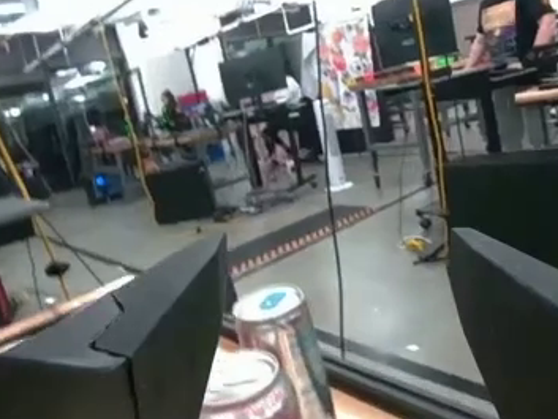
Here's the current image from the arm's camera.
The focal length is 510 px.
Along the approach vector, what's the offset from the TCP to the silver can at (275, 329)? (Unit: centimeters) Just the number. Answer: 18.2
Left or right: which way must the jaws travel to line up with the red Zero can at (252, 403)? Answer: left
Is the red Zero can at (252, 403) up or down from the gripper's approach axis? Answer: down
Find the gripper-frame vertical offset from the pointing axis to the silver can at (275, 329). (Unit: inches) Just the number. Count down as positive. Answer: +6.6
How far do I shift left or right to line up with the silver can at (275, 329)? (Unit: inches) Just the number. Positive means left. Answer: +0.9
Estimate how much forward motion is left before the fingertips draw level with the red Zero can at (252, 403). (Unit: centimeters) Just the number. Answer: 11.5
